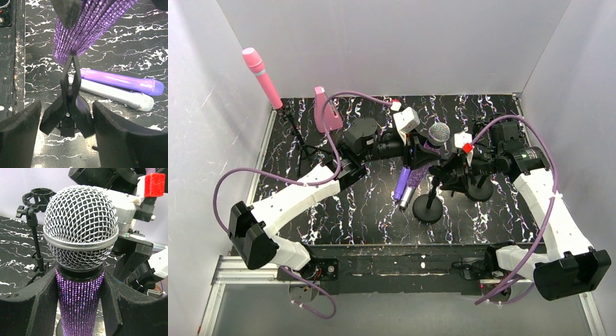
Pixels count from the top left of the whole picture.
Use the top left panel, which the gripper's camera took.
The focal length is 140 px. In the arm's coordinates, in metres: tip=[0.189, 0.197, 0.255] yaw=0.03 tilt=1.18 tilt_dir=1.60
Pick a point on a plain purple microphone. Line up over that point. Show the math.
Plain purple microphone: pixel (116, 79)
Where the gripper would land: (66, 103)
Gap right in the picture ≈ 0.136 m
Gap up in the picture ≈ 0.105 m
Picture right, in the arm's axes = (cos(yaw), sin(yaw)) = (cos(0.03), sin(0.03)) = (1.000, 0.030)
Picture up, in the arm's axes = (-sin(yaw), cos(yaw)) = (-0.030, 1.000)
Move = gap right * picture right + gap up * picture up = 0.136 * (1.000, 0.030) + 0.105 * (-0.030, 1.000) = (0.133, 0.109) m
Goal = tip + move = (0.189, 0.197) + (0.133, 0.109) = (0.322, 0.306) m
Distance to move = sqrt(0.133^2 + 0.109^2) = 0.172 m
Already lined up (within 0.02 m)? 0.172 >= 0.02, so no
